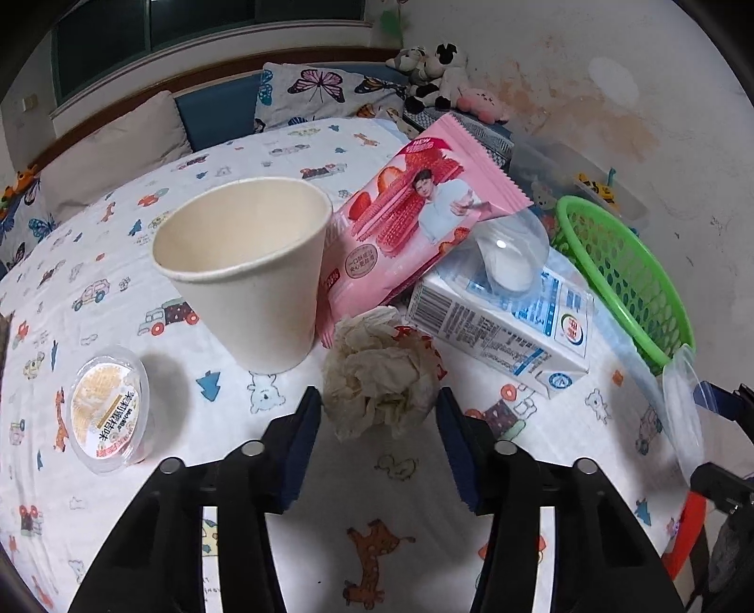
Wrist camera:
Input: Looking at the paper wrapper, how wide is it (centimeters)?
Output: 4.8 cm
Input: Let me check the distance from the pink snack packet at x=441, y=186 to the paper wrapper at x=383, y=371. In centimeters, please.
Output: 8.0 cm
